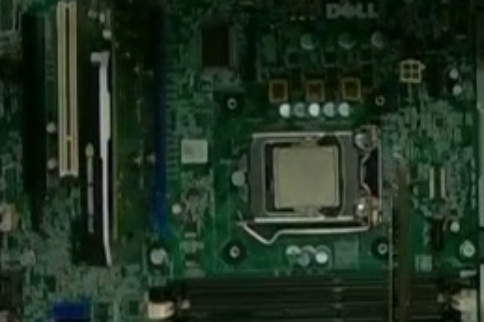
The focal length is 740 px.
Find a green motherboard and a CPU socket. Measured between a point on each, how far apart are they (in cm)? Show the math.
Green motherboard: pixel (210, 124), depth: about 37.6 cm
CPU socket: pixel (313, 180), depth: about 37.1 cm
Gap in the image plane: about 5.9 cm
Depth gap = 37.6 - 37.1 = 0.5 cm
Straight-line distance = sqrt(gap in the image plane^2 + depth gap^2) = sqrt(5.9^2 + 0.5^2) = 5.9 cm
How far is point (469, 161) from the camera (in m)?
0.379
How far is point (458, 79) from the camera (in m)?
0.378
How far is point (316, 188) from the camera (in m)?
0.371
